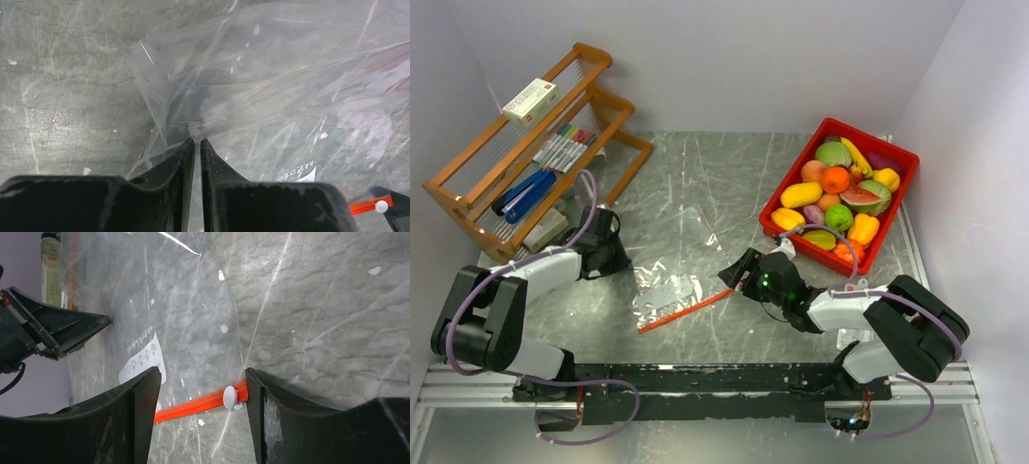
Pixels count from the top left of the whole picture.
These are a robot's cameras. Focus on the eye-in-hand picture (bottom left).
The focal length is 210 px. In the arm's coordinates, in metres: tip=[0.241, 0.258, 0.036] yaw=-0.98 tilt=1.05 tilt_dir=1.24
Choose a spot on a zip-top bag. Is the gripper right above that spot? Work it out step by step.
Zip-top bag: at (184, 304)
Spot straight below the gripper: (227, 367)
Error right in the picture ~ -0.054 m
Error up in the picture ~ 0.053 m
Picture right, in the arm's axes = (cos(yaw), sin(yaw)) = (cos(-0.98), sin(-0.98)) = (0.557, -0.830)
Picture up, in the arm's axes = (-sin(yaw), cos(yaw)) = (0.830, 0.557)
Move = error right * picture right + error up * picture up = -0.054 * (0.557, -0.830) + 0.053 * (0.830, 0.557) = (0.014, 0.074) m
Target = tip + move = (0.241, 0.258) + (0.014, 0.074) = (0.255, 0.332) m
Distance to move = sqrt(0.014**2 + 0.074**2) = 0.075 m
Lined up (within 0.02 m)? 0.075 >= 0.02, so no
